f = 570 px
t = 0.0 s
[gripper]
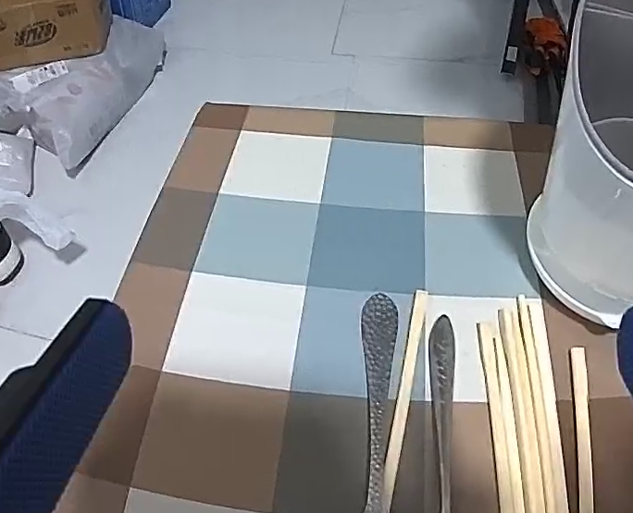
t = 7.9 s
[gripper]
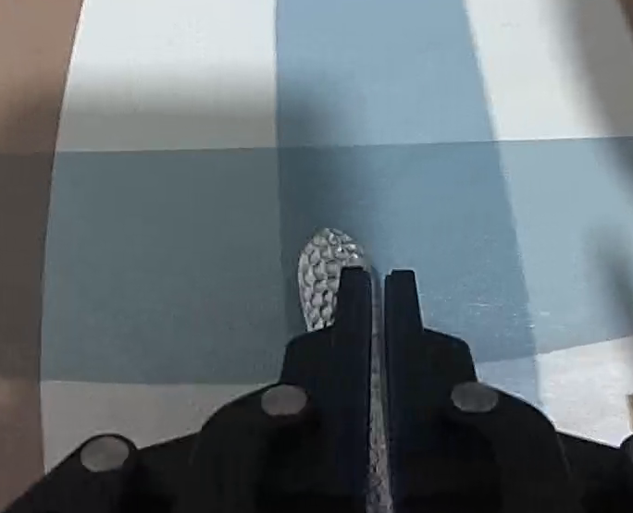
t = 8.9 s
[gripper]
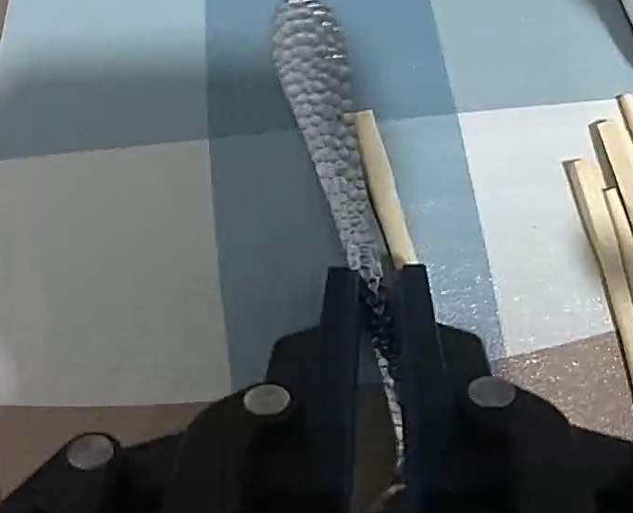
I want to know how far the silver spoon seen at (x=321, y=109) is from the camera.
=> 5.3 inches
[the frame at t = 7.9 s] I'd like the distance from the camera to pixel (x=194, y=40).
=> 6.2 inches
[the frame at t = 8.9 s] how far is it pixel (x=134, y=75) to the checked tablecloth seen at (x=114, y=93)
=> 0.3 inches
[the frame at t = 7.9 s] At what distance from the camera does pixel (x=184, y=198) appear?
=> 5.7 inches
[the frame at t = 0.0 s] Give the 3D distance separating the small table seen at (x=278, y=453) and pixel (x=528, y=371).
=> 4.9 inches
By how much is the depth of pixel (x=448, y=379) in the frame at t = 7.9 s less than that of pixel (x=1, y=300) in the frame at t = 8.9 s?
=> 1.6 inches
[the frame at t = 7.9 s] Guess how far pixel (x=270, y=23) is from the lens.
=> 6.3 inches
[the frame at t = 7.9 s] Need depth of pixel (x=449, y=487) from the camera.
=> 2.8 inches
